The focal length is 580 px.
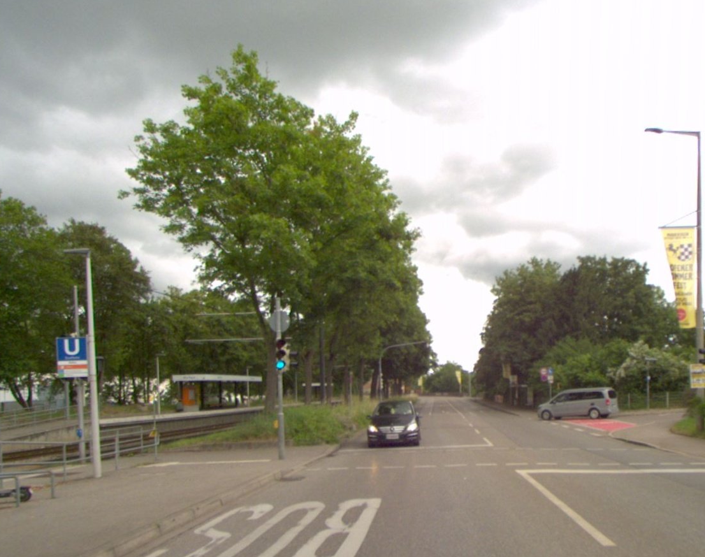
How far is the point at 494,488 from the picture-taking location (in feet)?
32.1

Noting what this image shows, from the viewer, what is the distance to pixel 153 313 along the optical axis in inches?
1826

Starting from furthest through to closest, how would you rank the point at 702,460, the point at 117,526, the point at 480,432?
the point at 480,432
the point at 702,460
the point at 117,526

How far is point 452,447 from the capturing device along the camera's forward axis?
18.6 metres

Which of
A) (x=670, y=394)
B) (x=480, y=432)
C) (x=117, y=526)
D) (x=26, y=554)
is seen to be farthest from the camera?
(x=670, y=394)

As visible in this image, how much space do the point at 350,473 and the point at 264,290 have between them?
13809mm

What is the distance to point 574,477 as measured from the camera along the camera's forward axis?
428 inches

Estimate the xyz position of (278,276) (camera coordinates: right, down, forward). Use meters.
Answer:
(-2.06, 0.06, 18.33)

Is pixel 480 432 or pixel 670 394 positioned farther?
pixel 670 394

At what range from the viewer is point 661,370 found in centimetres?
3619

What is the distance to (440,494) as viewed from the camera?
9.51 meters

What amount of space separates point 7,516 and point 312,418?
12.1m

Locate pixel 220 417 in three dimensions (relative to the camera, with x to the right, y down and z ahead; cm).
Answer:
(-1018, 1108, 4656)

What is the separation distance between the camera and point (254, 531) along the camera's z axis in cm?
741

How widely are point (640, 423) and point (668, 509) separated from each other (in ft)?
75.5

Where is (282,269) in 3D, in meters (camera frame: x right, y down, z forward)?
(-1.99, -0.16, 18.65)

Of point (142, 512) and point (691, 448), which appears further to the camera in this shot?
point (691, 448)

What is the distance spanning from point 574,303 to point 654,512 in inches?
1827

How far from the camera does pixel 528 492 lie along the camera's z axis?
30.3ft

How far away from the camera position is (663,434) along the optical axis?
21.0 metres

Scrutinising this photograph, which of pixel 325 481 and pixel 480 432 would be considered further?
pixel 480 432

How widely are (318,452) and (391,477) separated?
637cm

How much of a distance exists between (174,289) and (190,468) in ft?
133
